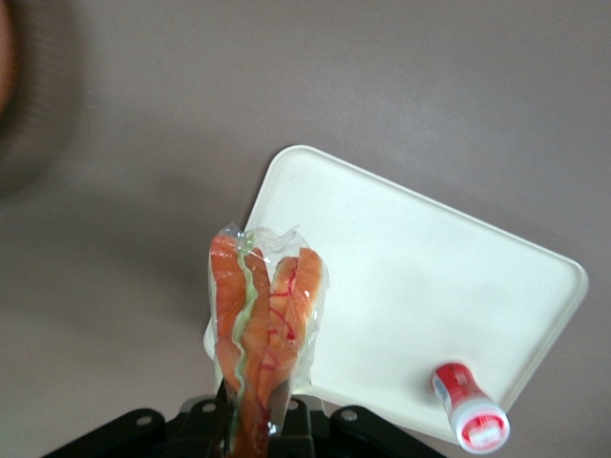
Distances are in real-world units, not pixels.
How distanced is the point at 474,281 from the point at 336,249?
0.164m

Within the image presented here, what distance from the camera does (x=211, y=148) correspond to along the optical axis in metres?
0.378

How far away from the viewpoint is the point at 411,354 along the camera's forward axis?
43.9 cm

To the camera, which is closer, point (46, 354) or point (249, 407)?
point (249, 407)

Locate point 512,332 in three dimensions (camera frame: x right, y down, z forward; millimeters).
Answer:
(243, 117, 438)

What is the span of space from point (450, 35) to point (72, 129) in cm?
38.5

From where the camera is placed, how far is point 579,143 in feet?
1.278

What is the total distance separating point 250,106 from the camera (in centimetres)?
36.9

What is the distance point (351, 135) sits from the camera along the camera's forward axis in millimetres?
379

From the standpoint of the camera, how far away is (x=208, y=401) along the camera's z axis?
11.8cm

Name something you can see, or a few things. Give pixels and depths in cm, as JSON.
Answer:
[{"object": "sandwich", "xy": [263, 328], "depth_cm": 14.2}]

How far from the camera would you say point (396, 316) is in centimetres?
42.6

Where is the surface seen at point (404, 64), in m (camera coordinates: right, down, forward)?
(0.095, -0.168, 0.364)

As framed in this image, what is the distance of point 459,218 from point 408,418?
0.845 ft

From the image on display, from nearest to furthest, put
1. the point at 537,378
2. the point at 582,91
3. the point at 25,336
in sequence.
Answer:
the point at 582,91
the point at 25,336
the point at 537,378

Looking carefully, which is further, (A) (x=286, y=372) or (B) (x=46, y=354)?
(B) (x=46, y=354)

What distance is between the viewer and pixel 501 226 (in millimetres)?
407

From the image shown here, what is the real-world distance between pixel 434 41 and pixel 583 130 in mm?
185
